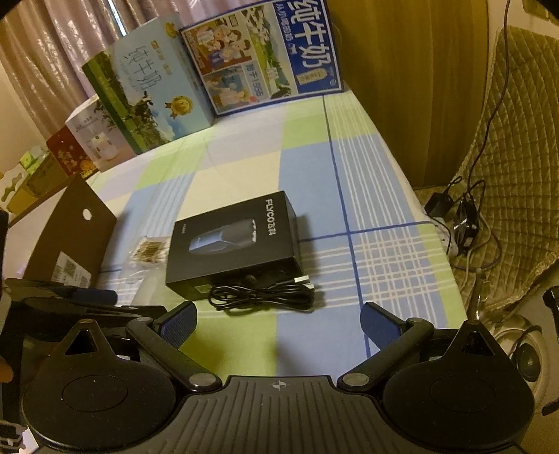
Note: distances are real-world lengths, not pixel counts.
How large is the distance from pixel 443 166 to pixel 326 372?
2.646ft

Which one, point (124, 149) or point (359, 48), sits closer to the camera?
point (359, 48)

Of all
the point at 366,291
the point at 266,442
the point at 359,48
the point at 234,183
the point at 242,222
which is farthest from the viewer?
the point at 359,48

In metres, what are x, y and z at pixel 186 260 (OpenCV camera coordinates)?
(-0.086, 0.017, 0.235)

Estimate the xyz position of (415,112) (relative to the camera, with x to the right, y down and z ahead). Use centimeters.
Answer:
(37.0, -34.8, 57.4)

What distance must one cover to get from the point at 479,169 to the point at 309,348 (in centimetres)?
68.3

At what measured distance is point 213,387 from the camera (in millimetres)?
55

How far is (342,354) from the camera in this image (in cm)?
18.9

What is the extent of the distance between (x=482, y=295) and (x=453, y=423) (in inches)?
16.30

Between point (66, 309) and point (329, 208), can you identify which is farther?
point (329, 208)

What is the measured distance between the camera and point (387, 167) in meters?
0.298

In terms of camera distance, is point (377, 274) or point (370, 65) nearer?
point (377, 274)

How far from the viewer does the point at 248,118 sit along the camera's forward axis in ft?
1.555

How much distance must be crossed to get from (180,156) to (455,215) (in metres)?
0.634

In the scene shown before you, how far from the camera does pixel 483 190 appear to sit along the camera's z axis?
519 millimetres

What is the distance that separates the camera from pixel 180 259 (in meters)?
0.237

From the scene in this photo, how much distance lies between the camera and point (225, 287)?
227mm

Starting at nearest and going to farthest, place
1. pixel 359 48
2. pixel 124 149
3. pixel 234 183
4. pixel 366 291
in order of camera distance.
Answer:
pixel 366 291
pixel 234 183
pixel 359 48
pixel 124 149

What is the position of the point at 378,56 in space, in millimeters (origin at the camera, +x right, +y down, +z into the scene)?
(231, -430, 461)

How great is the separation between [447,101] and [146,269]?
79.5cm

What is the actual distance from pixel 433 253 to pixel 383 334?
0.509 ft

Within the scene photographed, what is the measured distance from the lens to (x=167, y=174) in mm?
429

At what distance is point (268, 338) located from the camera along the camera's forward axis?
8.42 inches
